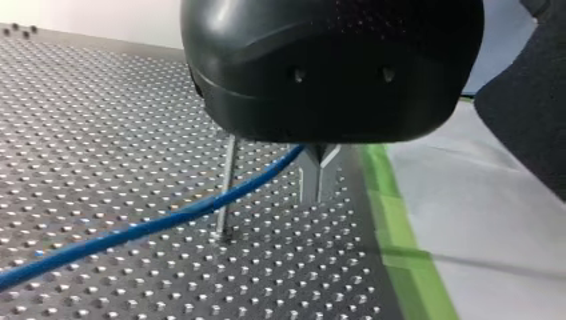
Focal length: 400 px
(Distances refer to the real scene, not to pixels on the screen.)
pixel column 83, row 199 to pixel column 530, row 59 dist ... 75.1 cm.
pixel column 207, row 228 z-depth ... 37.2 cm.
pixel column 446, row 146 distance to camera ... 61.6 cm.
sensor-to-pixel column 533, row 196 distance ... 55.5 cm.
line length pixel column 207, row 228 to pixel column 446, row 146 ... 40.8 cm.
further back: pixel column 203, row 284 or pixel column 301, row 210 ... Pixel column 301, row 210.
